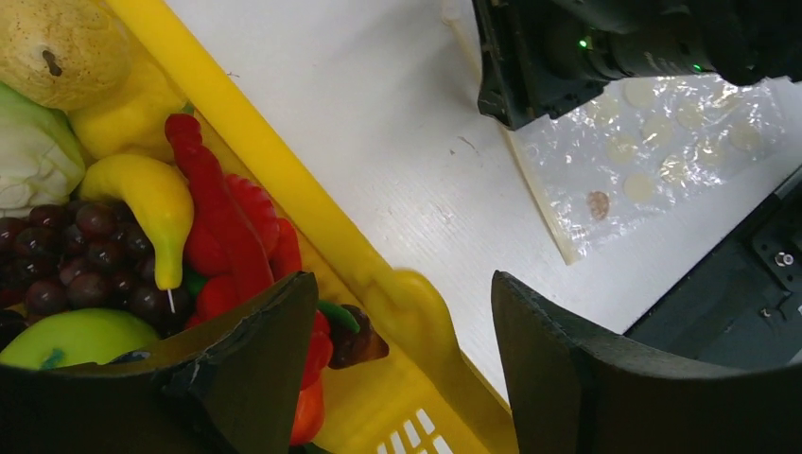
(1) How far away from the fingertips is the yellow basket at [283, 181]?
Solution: Something like 5.5 cm.
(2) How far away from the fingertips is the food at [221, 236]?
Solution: Something like 14.3 cm.
